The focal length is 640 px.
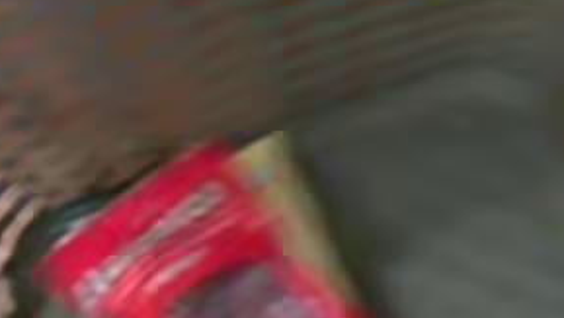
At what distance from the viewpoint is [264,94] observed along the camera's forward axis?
36.5 centimetres

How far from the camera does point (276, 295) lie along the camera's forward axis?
34.1cm

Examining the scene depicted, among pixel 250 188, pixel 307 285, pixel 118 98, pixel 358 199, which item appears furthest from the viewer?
pixel 358 199

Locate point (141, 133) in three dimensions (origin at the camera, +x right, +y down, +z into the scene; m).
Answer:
(-0.072, -0.012, 0.359)

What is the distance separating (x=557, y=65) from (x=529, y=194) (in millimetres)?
87

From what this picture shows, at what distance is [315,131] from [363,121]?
33 mm

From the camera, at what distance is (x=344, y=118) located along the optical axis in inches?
16.67

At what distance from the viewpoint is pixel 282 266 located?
349mm

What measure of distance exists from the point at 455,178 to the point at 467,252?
5.1 centimetres

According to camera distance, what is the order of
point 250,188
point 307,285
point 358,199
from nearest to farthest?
point 307,285, point 250,188, point 358,199

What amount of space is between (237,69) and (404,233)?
0.506 feet

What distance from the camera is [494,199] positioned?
40.9 centimetres

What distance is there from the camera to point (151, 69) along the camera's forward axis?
30.7 cm

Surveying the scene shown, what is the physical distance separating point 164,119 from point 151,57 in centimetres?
6.0

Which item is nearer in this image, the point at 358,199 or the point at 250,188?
the point at 250,188

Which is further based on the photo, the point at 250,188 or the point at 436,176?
the point at 436,176

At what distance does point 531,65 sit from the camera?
407 millimetres

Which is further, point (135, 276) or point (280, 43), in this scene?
point (135, 276)

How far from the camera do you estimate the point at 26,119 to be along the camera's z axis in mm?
315

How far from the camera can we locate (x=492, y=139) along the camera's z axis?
422mm

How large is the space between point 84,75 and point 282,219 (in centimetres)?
14.1

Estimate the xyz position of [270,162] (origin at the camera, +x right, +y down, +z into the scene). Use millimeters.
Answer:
(-6, 3, 407)

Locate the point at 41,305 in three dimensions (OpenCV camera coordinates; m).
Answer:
(-0.138, 0.087, 0.397)
